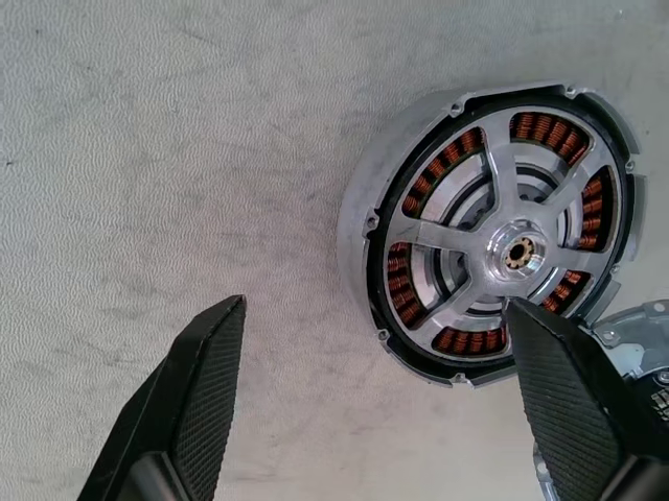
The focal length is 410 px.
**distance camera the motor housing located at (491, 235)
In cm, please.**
The camera sees the motor housing located at (491, 235) at a depth of 12.4 centimeters.

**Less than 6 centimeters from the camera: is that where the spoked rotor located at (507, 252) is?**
No

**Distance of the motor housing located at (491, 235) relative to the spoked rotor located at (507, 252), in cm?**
Taking depth into account, the spoked rotor located at (507, 252) and the motor housing located at (491, 235) are 0.7 centimeters apart.

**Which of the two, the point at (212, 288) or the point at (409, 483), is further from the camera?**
Of the point at (212, 288) and the point at (409, 483), the one farther from the camera is the point at (409, 483).

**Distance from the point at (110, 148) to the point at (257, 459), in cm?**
The straight-line distance between the point at (257, 459) and the point at (110, 148) is 12.5 centimeters.

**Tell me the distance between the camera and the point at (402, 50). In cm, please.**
The distance between the lens and the point at (402, 50) is 12.9 centimeters.

